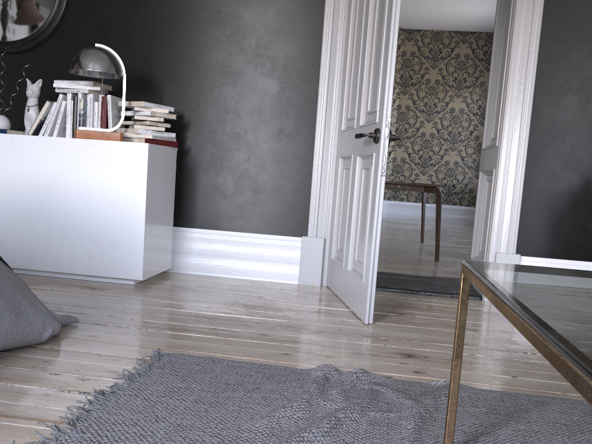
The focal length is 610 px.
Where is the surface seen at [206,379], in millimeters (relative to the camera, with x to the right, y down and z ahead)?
(-323, 568, 2179)

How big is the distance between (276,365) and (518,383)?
96cm

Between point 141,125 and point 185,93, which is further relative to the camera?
point 185,93

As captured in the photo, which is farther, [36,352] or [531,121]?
[531,121]

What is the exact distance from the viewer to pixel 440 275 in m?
5.19

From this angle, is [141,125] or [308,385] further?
[141,125]

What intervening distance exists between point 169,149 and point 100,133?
0.48 metres

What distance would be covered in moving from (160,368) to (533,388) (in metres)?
1.44

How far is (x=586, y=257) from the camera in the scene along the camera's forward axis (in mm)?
4045

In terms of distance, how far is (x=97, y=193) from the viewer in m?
3.73

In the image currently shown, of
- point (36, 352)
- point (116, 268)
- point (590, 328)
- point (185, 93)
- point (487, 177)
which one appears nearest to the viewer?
point (590, 328)

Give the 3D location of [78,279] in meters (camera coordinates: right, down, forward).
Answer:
(-1.38, 0.36, 3.85)

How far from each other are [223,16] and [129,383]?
9.52 ft

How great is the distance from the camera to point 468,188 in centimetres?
1292

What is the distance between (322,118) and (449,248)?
3802 mm

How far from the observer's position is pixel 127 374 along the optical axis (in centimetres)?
219

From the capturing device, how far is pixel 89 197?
3.74m

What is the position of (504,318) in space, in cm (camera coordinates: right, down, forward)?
(124, 57, 363)

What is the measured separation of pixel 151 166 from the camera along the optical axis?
3.75 meters

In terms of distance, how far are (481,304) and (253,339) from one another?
1870mm

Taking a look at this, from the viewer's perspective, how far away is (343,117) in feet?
13.3

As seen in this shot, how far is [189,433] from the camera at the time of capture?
1727 mm

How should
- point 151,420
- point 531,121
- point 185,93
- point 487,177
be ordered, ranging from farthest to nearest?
point 487,177
point 185,93
point 531,121
point 151,420
